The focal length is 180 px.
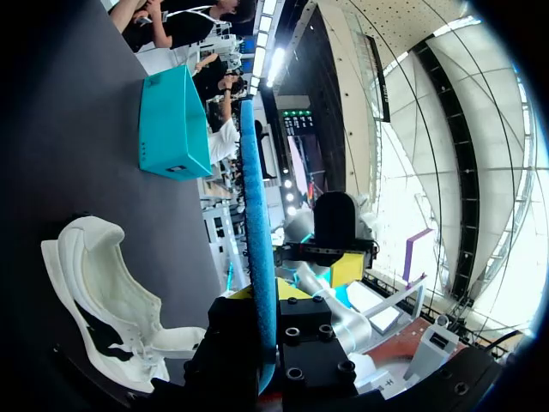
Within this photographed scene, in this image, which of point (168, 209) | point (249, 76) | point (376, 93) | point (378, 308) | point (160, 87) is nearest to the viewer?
point (160, 87)

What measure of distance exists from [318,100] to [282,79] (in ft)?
5.106

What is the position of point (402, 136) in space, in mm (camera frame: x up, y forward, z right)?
(2272, 4164, 3987)

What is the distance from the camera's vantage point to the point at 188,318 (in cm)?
45.2

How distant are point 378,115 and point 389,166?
1.725m

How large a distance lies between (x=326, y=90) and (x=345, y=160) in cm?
266.1

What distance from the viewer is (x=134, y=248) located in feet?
0.964

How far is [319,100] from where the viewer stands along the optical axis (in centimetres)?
565.4

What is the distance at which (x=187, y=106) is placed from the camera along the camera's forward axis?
0.583 metres

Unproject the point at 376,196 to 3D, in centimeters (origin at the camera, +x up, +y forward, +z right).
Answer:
(44.6, 540.5, 348.9)

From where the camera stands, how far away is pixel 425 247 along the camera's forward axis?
5.927 feet

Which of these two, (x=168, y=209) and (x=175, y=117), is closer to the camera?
(x=175, y=117)

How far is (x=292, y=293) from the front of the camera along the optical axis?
0.083 meters

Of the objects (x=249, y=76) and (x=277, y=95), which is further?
(x=277, y=95)

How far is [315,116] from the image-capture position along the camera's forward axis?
233.32 inches

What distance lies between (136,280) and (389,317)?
11.846 ft

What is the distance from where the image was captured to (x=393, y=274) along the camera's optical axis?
4.333 m

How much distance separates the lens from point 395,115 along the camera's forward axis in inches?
164.03

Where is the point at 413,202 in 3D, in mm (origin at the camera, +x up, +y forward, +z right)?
(231, 4033, 4035)

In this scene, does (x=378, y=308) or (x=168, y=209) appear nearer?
(x=168, y=209)

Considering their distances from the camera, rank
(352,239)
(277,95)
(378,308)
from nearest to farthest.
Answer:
(352,239)
(378,308)
(277,95)

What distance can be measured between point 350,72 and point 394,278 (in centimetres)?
658.1

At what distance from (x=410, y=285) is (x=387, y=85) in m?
5.867
